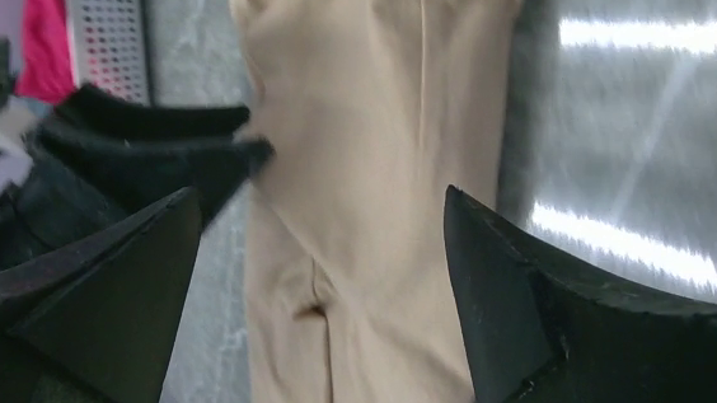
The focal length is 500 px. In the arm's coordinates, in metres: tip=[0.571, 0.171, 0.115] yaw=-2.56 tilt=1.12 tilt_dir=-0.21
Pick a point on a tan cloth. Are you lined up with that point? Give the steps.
Tan cloth: at (374, 24)
Where the gripper would land if it went straight down: (493, 163)
Gap right in the picture ~ -0.029 m
Gap up in the picture ~ 0.053 m
Picture right, in the arm's axes = (cos(yaw), sin(yaw)) = (cos(-2.56), sin(-2.56)) = (-0.836, -0.549)
Picture up, in the arm's axes = (-sin(yaw), cos(yaw)) = (0.549, -0.836)
Move = gap right * picture right + gap up * picture up = -0.029 * (-0.836, -0.549) + 0.053 * (0.549, -0.836) = (0.053, -0.028) m
Target = tip + move = (0.571, 0.171) + (0.053, -0.028) = (0.624, 0.143) m
Length of the move = sqrt(0.053**2 + (-0.028)**2) = 0.060 m
Lined up (within 0.02 m)? 0.060 >= 0.02, so no
